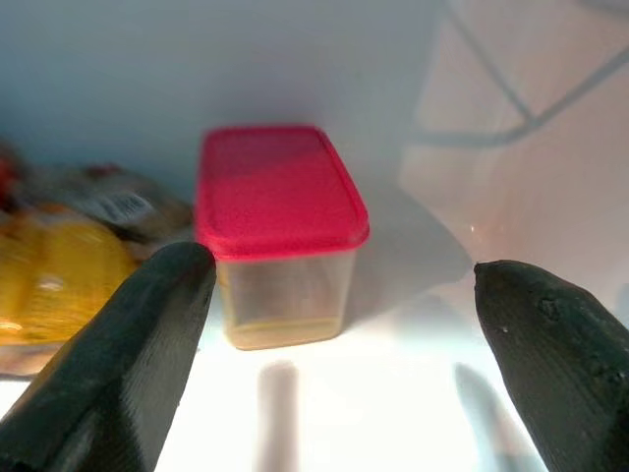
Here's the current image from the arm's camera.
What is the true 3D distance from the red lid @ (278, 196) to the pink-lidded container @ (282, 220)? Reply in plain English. My estimate is 15mm.
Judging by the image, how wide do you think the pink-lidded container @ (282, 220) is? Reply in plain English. I'd say 60mm.
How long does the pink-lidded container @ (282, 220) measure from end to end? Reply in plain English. 101mm.
